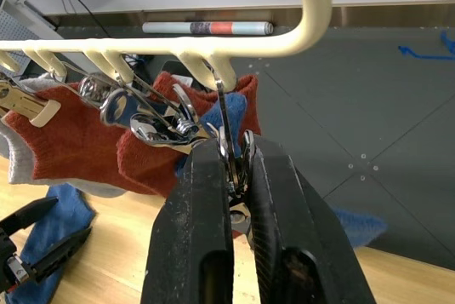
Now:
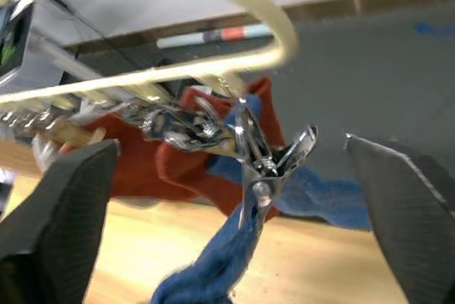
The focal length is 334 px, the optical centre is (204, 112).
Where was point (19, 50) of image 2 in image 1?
out of view
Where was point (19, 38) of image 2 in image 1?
out of view
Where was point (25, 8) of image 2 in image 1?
out of view
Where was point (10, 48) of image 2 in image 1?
out of view
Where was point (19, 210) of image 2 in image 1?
on the gripper
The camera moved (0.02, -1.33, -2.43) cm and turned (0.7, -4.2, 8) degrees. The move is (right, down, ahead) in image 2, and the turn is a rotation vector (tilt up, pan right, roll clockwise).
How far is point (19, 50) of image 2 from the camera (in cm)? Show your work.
Same point in image 1: out of view, so can't triangulate
Estimated depth ~ 97.8 cm
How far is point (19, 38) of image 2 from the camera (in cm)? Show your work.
Same point in image 1: out of view, so can't triangulate
Estimated depth ~ 100.2 cm
